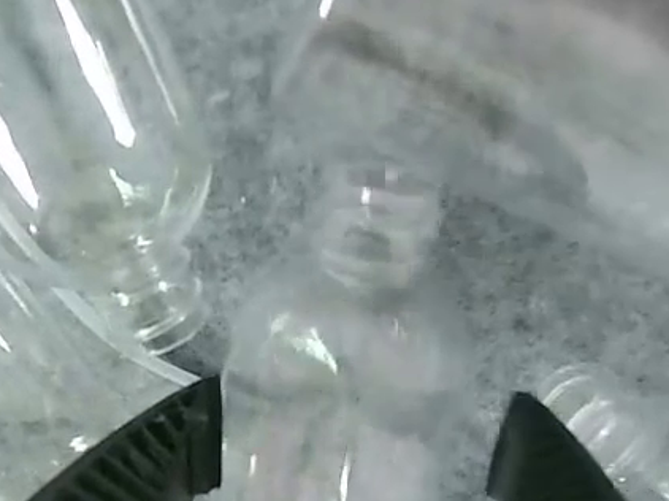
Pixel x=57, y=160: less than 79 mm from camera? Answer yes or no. No.
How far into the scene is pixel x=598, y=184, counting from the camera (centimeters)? ~14.2 cm.
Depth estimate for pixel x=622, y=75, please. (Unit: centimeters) ~13.5 cm.
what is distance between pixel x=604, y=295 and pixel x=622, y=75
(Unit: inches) ~1.7 in.
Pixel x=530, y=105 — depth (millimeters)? ~136 mm.
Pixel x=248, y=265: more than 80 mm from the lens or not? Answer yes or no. Yes.
